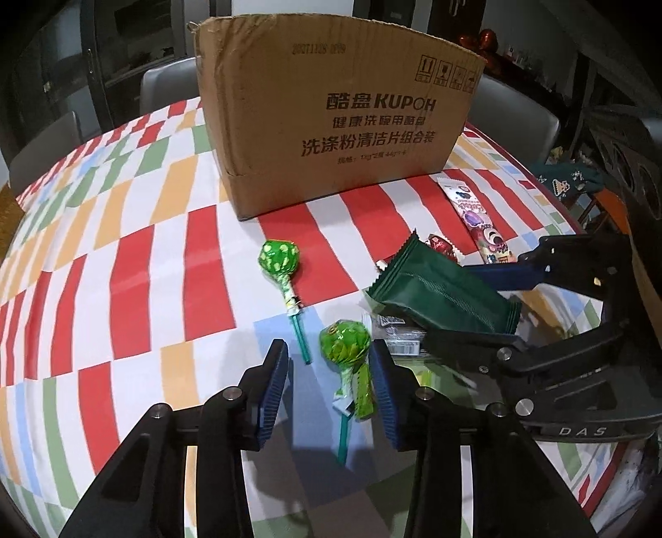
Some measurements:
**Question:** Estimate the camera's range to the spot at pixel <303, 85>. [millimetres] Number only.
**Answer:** 116

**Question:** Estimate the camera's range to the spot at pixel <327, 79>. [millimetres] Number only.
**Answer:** 118

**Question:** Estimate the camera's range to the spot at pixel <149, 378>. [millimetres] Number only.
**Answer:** 118

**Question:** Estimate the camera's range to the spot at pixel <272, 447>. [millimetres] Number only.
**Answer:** 108

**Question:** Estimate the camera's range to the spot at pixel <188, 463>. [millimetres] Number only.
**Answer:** 96

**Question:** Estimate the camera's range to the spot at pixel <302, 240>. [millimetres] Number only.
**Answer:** 183

